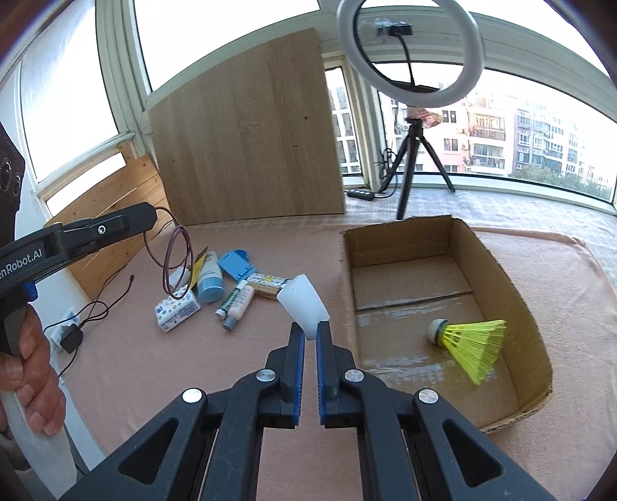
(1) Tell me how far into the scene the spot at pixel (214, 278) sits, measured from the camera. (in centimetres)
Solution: 35.6 centimetres.
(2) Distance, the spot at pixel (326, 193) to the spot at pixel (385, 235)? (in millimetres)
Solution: 209 millimetres.
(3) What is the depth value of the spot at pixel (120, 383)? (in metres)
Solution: 0.252 metres.
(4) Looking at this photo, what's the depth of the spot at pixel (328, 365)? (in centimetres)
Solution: 8.4 centimetres.
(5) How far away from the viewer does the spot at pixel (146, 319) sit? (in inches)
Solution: 14.1 inches.
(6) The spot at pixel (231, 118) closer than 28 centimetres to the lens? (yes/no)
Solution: No.
